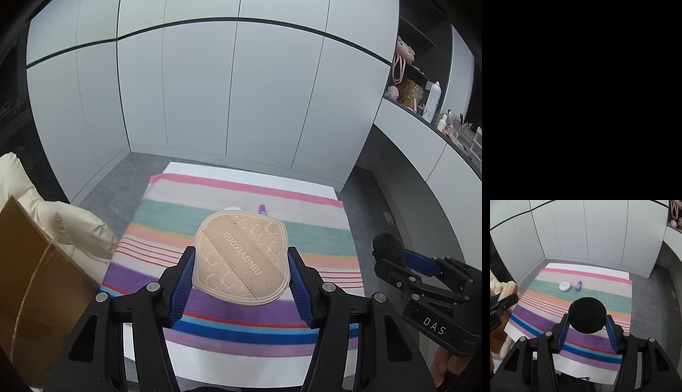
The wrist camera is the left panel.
### In this photo, does the tan powder puff @ (241, 256) lie less than 2.1 inches from the point the shot was taken from? Write 1 for yes and 0 for no.
0

### What distance is there between the spot at (253, 152) and the tan powder puff @ (241, 256)?
46.8 inches

### Of the spot at (264, 328) and the spot at (253, 152), which is a longer way from the camera?
The spot at (253, 152)

### Less than 30 inches between the lens and the spot at (161, 252)? Write 1 for yes and 0 for no.
1

### i need the depth for the spot at (298, 188)
21.0 inches

### Depth estimate for the spot at (194, 172), please.
21.1 inches

### What is the distance between the camera and the spot at (383, 220)?
44.0 inches

